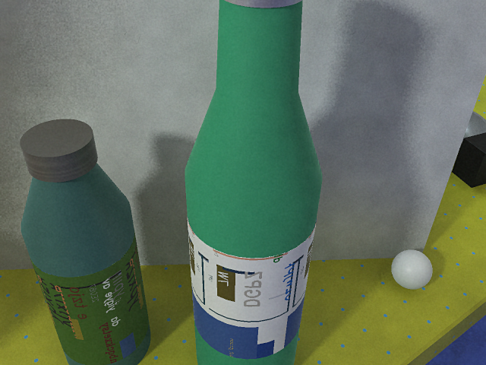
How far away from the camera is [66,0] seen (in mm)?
236

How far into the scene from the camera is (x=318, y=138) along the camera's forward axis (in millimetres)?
294

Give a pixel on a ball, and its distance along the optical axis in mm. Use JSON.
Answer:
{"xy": [411, 269], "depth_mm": 325}

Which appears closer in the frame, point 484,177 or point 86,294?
point 86,294

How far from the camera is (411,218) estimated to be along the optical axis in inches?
13.39

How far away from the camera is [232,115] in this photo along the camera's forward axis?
181 mm

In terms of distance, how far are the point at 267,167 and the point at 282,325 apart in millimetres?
95

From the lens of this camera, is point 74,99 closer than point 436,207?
Yes

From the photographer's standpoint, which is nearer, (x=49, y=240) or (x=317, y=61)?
(x=49, y=240)

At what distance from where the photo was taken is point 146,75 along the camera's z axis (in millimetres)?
262

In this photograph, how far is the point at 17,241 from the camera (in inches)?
13.04

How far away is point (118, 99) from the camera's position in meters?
0.270

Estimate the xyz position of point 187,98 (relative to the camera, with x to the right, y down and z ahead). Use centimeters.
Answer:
(-3.1, -4.7, 27.2)

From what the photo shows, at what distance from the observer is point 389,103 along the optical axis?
0.282 meters

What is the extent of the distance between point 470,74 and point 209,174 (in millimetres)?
171

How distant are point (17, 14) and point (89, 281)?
0.134 metres

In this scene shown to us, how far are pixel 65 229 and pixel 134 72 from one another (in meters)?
0.093

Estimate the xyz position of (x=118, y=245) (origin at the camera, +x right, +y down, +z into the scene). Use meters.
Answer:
(-0.059, 0.030, 0.233)
